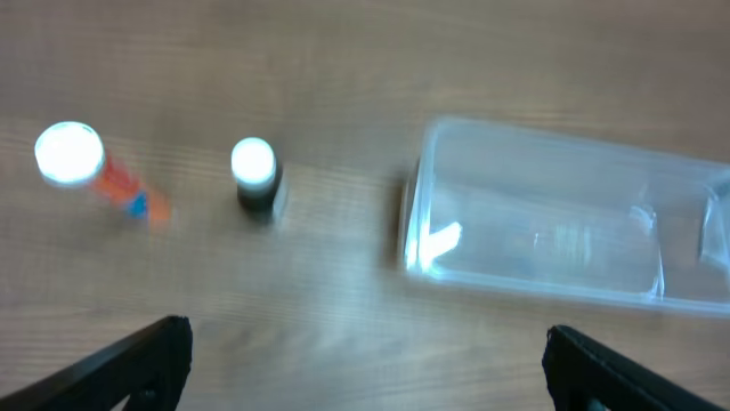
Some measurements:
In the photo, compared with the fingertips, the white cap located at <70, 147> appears higher.
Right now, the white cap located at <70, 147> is 0.228 m from the gripper tips.
